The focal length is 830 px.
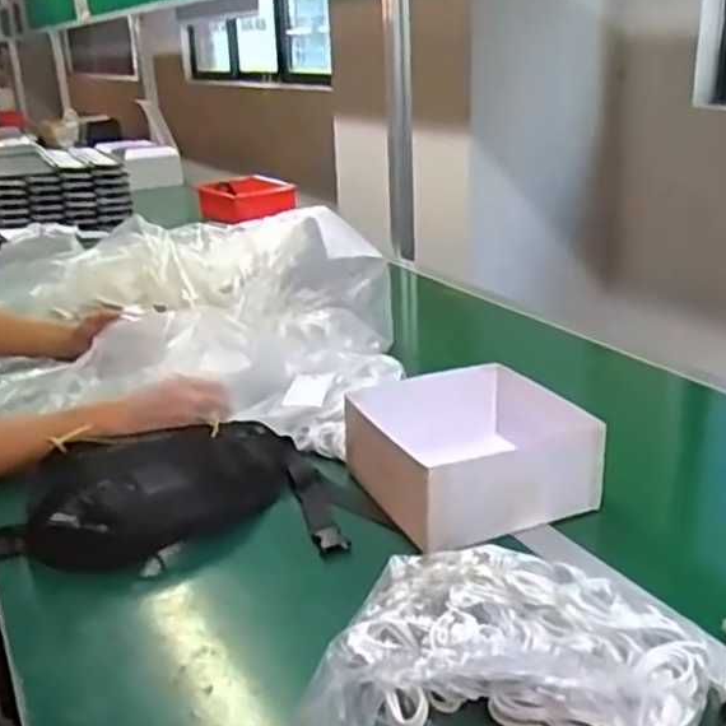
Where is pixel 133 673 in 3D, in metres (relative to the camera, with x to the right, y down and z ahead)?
(-0.185, 0.250, 0.675)

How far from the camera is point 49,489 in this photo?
832mm

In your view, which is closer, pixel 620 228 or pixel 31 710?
pixel 31 710

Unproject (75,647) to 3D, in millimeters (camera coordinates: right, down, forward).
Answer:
(-238, 236, 697)

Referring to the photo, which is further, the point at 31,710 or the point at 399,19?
the point at 399,19

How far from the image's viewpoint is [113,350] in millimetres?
1144

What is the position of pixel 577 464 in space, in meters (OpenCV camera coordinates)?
(0.210, 0.099, 0.809)

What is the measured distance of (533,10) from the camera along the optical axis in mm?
2043

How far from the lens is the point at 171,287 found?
141.4cm

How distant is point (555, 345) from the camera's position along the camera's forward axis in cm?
236.7

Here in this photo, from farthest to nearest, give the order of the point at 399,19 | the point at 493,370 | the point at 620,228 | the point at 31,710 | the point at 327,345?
1. the point at 620,228
2. the point at 399,19
3. the point at 327,345
4. the point at 493,370
5. the point at 31,710

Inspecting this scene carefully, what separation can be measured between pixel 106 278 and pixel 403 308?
0.668m

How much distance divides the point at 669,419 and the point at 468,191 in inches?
38.61

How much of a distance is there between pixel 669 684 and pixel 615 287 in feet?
7.350

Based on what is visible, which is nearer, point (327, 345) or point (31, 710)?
point (31, 710)

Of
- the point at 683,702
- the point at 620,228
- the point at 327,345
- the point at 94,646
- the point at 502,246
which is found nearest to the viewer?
the point at 683,702

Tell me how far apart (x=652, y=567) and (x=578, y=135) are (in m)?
1.348

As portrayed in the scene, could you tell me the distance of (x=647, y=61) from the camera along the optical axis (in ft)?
7.508

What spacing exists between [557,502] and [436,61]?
1.396 meters

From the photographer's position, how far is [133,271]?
153.2cm

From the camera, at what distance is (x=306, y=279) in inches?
47.37

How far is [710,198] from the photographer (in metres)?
2.403

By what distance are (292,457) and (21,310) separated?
73.4cm
